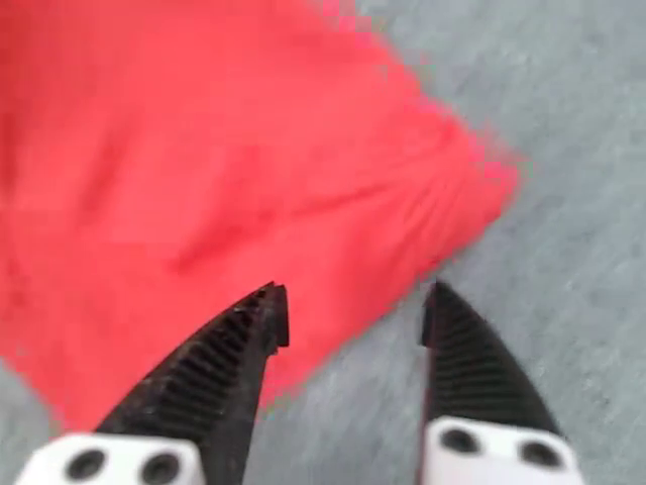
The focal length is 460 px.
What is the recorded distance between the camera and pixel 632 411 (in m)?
0.277

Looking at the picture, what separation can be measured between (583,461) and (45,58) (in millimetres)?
346

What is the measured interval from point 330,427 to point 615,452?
0.187 m

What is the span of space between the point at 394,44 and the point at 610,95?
0.120 metres

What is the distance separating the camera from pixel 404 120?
0.205 m

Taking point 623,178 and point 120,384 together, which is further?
point 623,178

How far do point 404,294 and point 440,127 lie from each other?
8.1 centimetres

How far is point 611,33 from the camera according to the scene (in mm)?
228

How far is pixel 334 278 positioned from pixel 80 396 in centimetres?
12.1

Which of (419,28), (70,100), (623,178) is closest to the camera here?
(70,100)

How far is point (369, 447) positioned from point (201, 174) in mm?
160

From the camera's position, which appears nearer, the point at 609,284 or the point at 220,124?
the point at 220,124

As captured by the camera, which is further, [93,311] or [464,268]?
[464,268]

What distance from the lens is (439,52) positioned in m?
0.209

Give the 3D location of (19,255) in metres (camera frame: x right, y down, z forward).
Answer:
(-0.119, 0.007, 0.184)

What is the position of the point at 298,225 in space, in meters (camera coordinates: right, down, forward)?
(-0.009, -0.005, 0.206)

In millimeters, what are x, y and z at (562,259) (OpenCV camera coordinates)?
(130, 12, 244)

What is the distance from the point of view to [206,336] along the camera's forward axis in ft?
0.357

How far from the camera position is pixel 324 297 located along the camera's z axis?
216mm

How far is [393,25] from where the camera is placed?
20.2 centimetres

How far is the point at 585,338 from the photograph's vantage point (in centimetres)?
25.8

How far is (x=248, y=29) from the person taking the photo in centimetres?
18.8

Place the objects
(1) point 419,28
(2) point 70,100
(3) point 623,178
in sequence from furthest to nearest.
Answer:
1. (3) point 623,178
2. (1) point 419,28
3. (2) point 70,100
